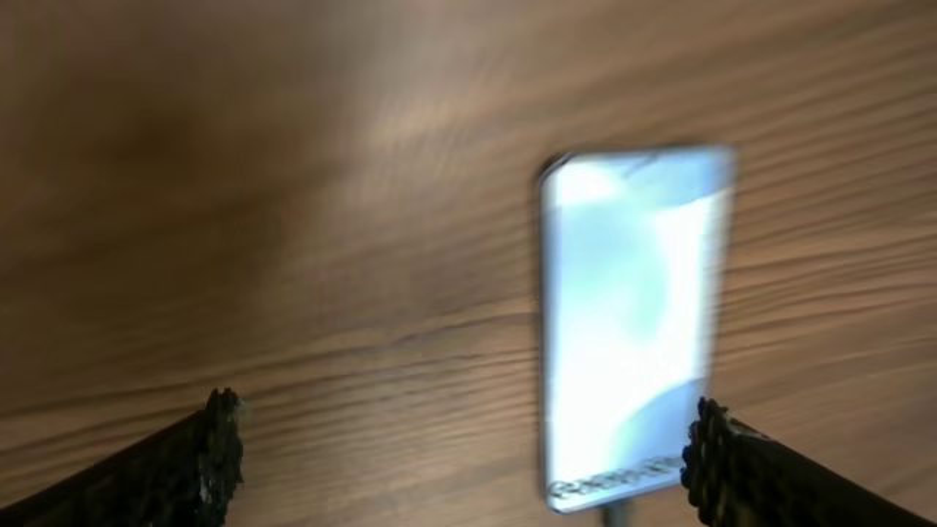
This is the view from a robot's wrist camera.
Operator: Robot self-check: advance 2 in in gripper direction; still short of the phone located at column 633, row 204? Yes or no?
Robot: yes
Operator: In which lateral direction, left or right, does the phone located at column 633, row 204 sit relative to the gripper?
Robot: right
